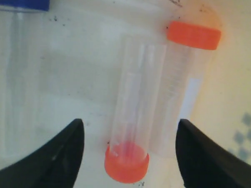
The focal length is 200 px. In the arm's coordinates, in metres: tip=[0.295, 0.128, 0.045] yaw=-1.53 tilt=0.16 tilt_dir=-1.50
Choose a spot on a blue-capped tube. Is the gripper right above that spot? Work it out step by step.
Blue-capped tube: pixel (18, 68)
Where the gripper would land: (121, 99)
Offset right in the image ~ -0.071 m
Offset up in the image ~ 0.028 m
Image right, in the arm's axes = (cos(yaw), sin(yaw)) = (cos(-1.53), sin(-1.53)) = (0.041, -0.999)
Image up, in the arm's axes = (-sin(yaw), cos(yaw)) = (0.999, 0.041)
Move = offset right * image right + offset up * image up = -0.071 * (0.041, -0.999) + 0.028 * (0.999, 0.041) = (0.025, 0.072) m
New position = tip + move = (0.295, 0.128) + (0.025, 0.072) = (0.320, 0.200) m
Length of the move = sqrt(0.025**2 + 0.072**2) = 0.076 m
Lined up (within 0.02 m)? 0.076 >= 0.02, so no
